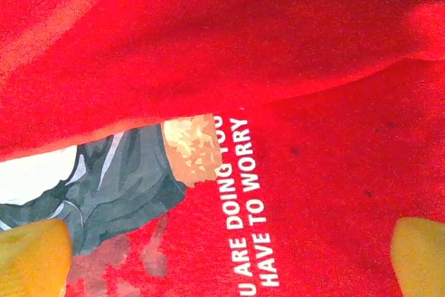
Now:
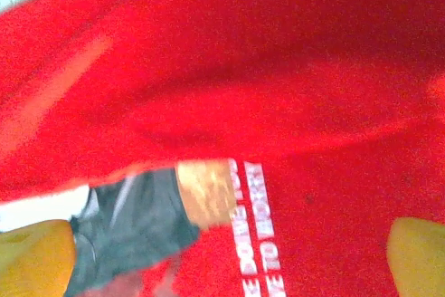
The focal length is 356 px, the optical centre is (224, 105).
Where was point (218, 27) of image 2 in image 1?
out of view
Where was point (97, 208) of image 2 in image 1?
[84, 171]
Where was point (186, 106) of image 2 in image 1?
[169, 58]
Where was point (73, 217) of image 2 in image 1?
[61, 182]
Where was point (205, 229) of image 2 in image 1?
[192, 187]
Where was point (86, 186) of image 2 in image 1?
[73, 147]
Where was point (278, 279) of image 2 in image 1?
[264, 235]
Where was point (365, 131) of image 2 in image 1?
[350, 75]
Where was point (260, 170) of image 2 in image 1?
[245, 122]
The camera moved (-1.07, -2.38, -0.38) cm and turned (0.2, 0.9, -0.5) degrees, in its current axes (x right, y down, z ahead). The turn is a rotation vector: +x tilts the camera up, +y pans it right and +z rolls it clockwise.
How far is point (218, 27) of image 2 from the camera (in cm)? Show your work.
In image 1: out of view, so can't triangulate
Depth ≈ 17.7 cm
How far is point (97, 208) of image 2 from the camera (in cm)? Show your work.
In image 1: (84, 171)
Lens distortion: small
With the camera's turn undone = (84, 171) rotated by (-0.2, -0.9, 0.5) degrees = (77, 171)
Parallax in y = 171 − 208 = -37 px
Pixels from centre = 171 − 105 = 66 px
Depth = (focal length × move down − pixels from centre × move ahead) ÷ parallax = (356 × (-2.38) − 66 × (-0.38)) ÷ (-37) = (-847.28 − (-25.08)) ÷ (-37) = -822.2 ÷ (-37) = 22.2 cm
